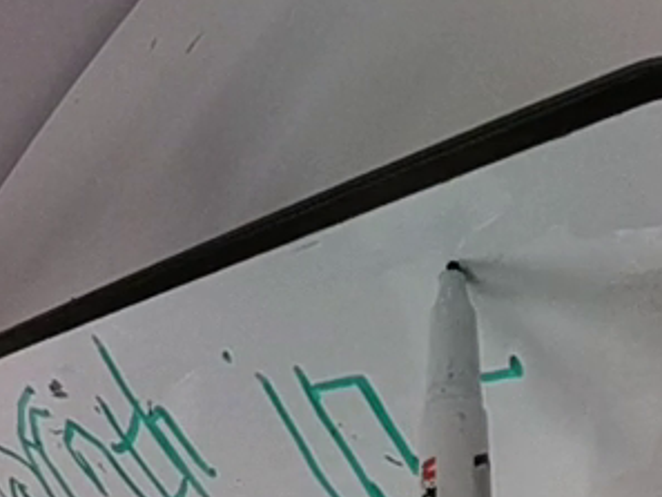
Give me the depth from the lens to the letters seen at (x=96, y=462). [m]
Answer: It's roughly 0.209 metres from the lens.
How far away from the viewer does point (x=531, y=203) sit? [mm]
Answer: Close to 126 millimetres.
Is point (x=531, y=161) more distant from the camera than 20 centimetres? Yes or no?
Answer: No.
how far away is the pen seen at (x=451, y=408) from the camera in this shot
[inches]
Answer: The pen seen at (x=451, y=408) sits about 4.3 inches away.
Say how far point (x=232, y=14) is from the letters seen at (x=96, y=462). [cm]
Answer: Roughly 49.7 centimetres in a straight line.
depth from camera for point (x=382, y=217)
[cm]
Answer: 13.9 centimetres.
